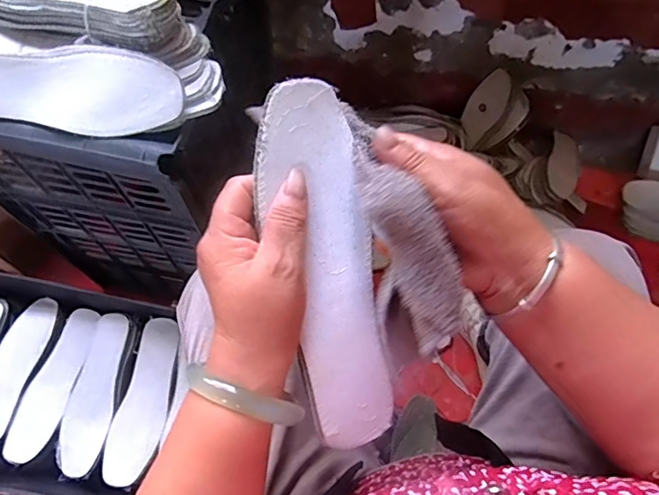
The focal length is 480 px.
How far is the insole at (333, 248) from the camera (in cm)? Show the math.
Endpoints: (286, 80), (356, 448)
Real size ≈ 23.1 cm
Size in the image = √((356 − 286)² + (448 − 80)²) = 375 px
Distance = focal length × real size ÷ size in the image = 480 × 23.1 ÷ 375 = 29.6 cm
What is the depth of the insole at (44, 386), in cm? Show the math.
Endpoints: (84, 308), (17, 464)
Real size ≈ 25.4 cm
Size in the image = √((84 − 17)² + (464 − 308)²) = 170 px
Distance = focal length × real size ÷ size in the image = 480 × 25.4 ÷ 170 = 71.7 cm
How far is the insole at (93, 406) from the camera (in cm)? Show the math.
Endpoints: (121, 314), (67, 476)
Real size ≈ 25.2 cm
Size in the image = √((121 − 67)² + (476 − 314)²) = 171 px
Distance = focal length × real size ÷ size in the image = 480 × 25.2 ÷ 171 = 70.7 cm
